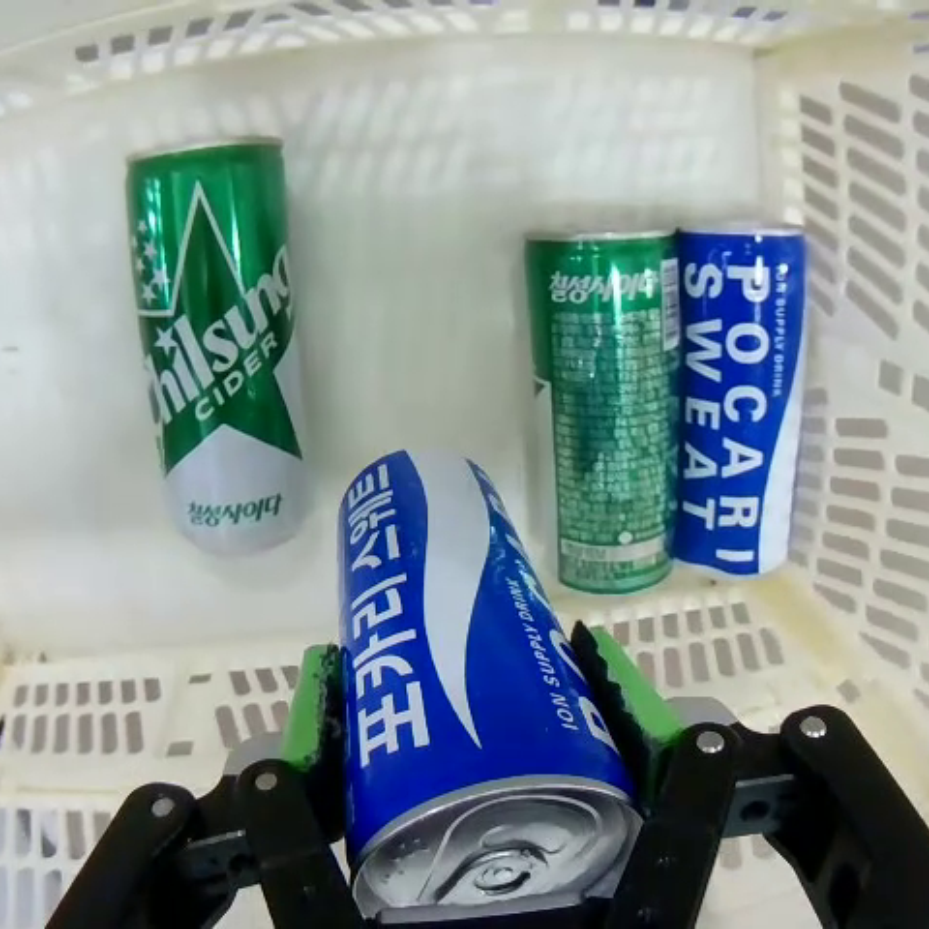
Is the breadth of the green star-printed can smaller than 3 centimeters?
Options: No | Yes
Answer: No
